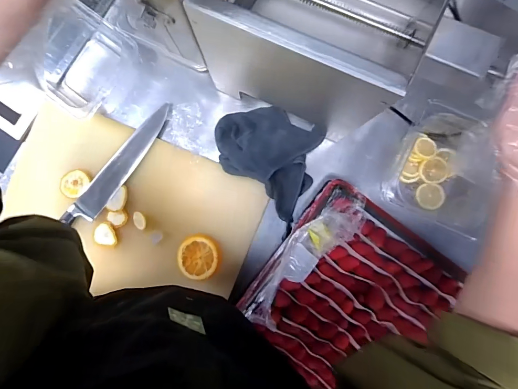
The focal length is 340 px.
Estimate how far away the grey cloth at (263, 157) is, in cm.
58.8
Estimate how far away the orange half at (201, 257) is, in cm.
58.7
